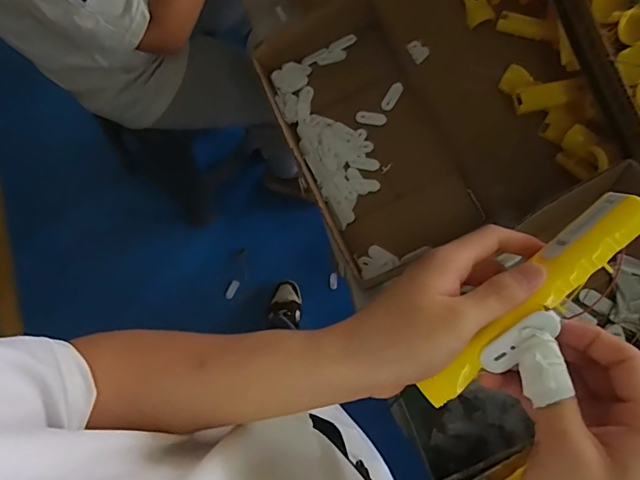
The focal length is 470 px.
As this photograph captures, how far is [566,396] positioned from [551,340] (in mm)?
28

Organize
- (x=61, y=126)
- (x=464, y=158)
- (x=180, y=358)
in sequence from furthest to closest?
(x=61, y=126) → (x=464, y=158) → (x=180, y=358)

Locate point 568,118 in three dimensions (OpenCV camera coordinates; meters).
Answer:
(0.401, -0.196, 0.750)

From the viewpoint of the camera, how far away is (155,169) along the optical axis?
59.06 inches

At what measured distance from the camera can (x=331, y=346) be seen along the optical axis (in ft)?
0.878

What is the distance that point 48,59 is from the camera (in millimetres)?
880

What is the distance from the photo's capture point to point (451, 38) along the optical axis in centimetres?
82.1

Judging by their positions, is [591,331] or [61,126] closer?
[591,331]

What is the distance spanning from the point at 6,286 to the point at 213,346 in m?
1.466

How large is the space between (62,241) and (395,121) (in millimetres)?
1174

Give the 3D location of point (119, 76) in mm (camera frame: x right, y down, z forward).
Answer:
(-386, -316, 909)

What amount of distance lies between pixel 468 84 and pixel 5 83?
1484mm

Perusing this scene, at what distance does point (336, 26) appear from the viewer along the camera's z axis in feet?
2.583

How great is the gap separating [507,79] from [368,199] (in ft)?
1.050

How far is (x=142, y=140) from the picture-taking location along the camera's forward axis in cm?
147.0

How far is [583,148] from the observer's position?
0.708 m

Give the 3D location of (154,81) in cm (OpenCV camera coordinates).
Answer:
(-35.1, -33.6, 100.1)

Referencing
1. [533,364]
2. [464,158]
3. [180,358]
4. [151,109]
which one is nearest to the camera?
[533,364]

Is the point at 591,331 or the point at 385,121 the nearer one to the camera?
the point at 591,331

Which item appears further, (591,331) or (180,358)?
(180,358)

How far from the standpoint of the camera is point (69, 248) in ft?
4.810

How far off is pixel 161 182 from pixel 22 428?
1.366 m

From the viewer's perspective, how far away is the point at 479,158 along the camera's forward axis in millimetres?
718
